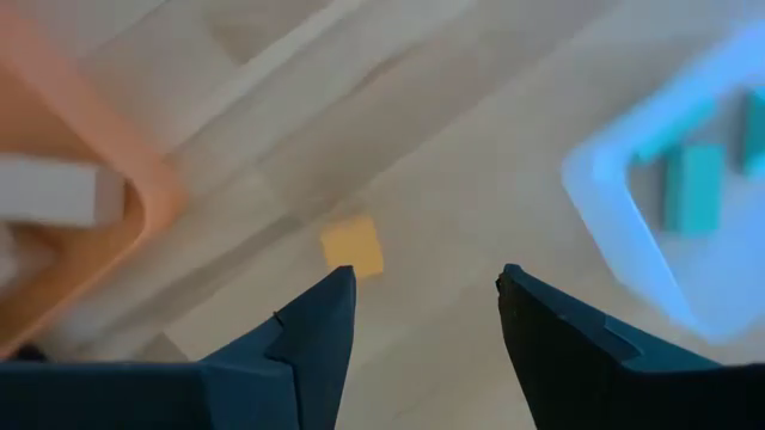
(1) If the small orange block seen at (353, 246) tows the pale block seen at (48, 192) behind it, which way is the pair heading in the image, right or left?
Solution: Right.
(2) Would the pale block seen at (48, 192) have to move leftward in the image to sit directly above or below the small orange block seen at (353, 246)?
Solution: No.
